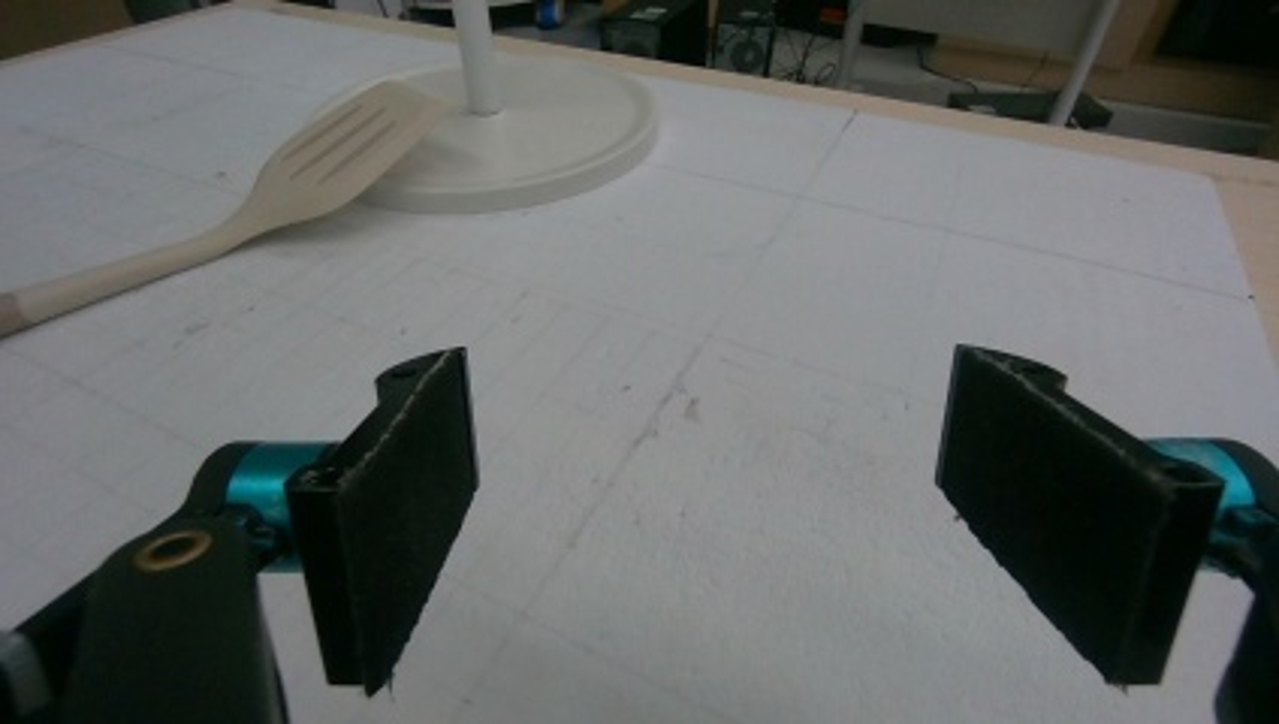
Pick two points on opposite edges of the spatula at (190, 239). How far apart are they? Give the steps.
True size: about 19.6 cm
Endpoints: (53, 318), (435, 98)
Size in the image = sqrt((435 - 53)^2 + (318 - 98)^2) = 441 px
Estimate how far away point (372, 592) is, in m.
0.070
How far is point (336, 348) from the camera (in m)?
0.250
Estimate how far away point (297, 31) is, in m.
0.562
